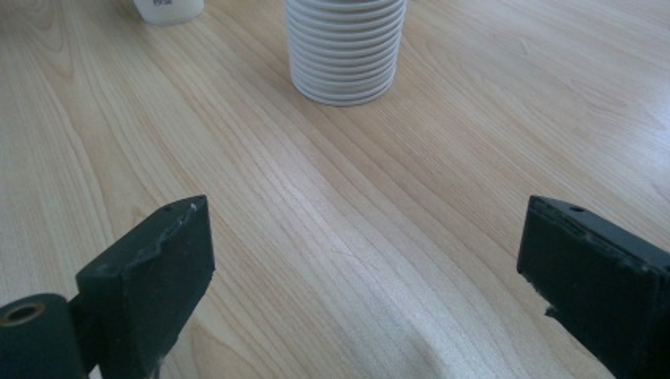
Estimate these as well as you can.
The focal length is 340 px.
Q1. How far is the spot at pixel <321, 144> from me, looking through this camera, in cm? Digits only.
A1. 21

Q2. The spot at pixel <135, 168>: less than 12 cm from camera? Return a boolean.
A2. false

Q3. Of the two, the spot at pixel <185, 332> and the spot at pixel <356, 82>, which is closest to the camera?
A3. spot at pixel <185, 332>

